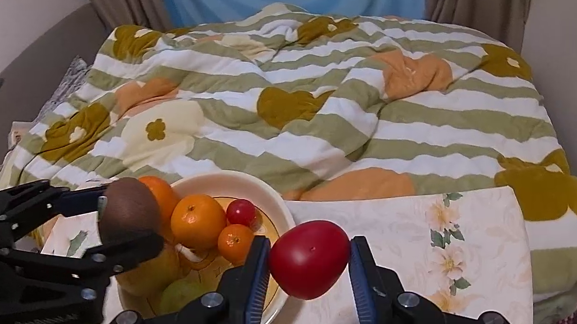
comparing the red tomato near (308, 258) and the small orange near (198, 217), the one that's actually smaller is the red tomato.
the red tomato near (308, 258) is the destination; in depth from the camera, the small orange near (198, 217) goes closer
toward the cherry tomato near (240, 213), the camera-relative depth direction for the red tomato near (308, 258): farther
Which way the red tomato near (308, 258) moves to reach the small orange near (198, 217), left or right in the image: left.
